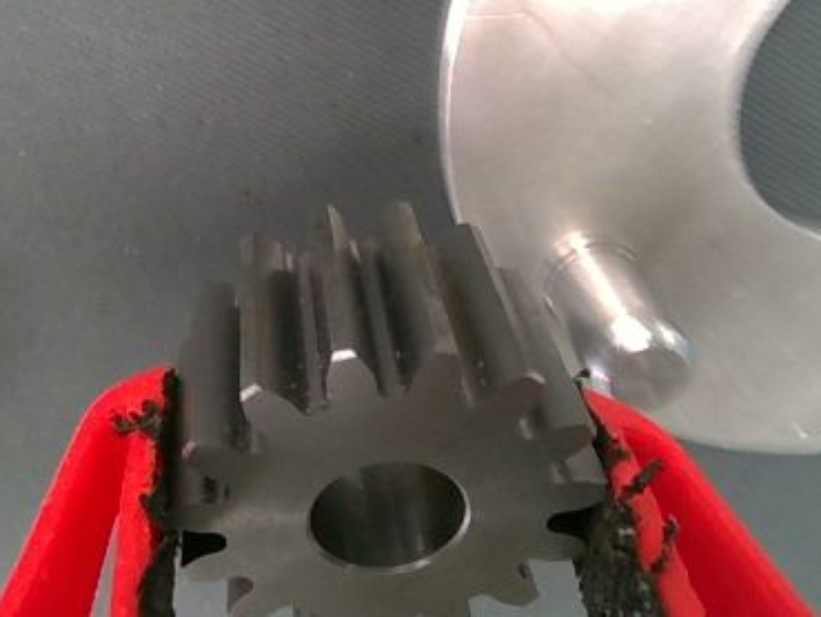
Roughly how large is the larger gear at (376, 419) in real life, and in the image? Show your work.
Real size ≈ 4.2 cm
Opposite edges: (340, 221), (412, 616)
Apparent size = √((412 − 340)² + (616 − 221)²) = 402 px
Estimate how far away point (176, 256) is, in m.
0.149
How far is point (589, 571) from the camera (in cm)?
8.4
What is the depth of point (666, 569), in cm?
7.1
